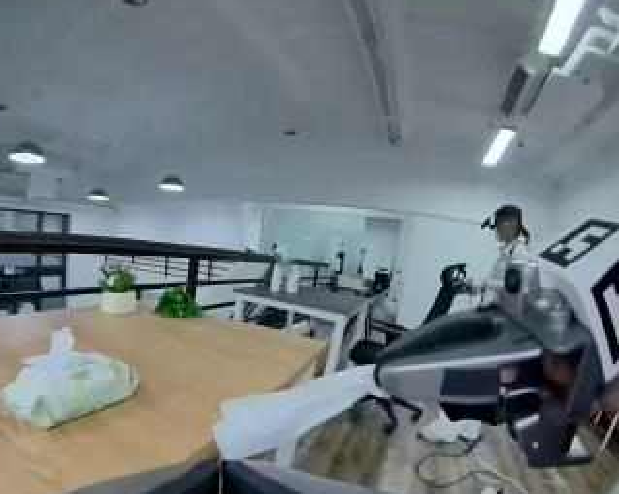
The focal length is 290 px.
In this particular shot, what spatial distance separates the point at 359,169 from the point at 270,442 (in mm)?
5967

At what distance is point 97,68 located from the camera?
121.27 inches

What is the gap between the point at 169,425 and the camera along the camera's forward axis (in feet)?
1.033

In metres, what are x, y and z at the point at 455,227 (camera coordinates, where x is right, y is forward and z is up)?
(2.718, 5.671, 0.424)

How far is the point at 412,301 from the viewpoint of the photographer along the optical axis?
225.31 inches

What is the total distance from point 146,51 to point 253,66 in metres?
1.358

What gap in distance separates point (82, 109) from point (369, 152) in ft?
16.590

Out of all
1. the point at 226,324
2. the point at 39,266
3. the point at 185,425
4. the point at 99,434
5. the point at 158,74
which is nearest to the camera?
the point at 99,434

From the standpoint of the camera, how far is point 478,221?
18.251 feet

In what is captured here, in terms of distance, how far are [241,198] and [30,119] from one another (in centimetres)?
427.6

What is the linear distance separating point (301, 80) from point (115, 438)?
466.7 centimetres

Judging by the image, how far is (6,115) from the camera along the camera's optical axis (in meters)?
3.151

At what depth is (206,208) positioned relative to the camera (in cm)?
616.5

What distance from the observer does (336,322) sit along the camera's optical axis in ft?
5.815

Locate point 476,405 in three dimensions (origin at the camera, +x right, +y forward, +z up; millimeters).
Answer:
(120, 180, -99)

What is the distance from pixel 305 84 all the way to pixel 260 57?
2.759 feet

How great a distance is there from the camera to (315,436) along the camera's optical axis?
1585mm

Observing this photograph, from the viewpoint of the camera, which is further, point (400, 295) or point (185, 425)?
point (400, 295)

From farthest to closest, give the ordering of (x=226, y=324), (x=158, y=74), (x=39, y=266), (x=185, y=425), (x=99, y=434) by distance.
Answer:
(x=39, y=266), (x=158, y=74), (x=226, y=324), (x=185, y=425), (x=99, y=434)

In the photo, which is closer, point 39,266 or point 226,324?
point 226,324

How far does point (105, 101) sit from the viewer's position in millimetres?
3821

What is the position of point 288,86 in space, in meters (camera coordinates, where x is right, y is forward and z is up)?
(-0.206, 4.266, 2.357)

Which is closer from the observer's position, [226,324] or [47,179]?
[226,324]
